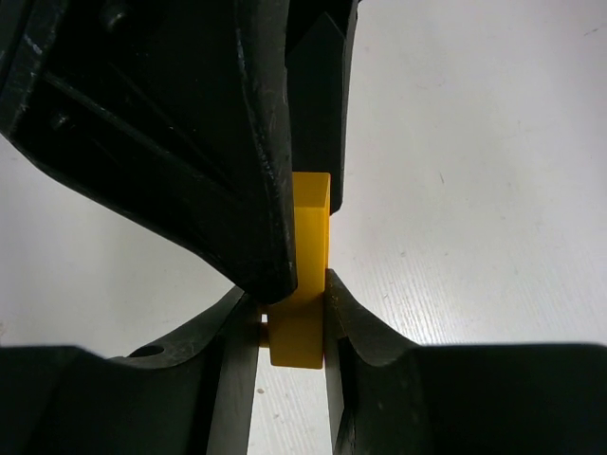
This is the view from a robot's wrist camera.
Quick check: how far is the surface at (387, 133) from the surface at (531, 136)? 140mm
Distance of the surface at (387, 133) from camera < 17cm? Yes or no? No
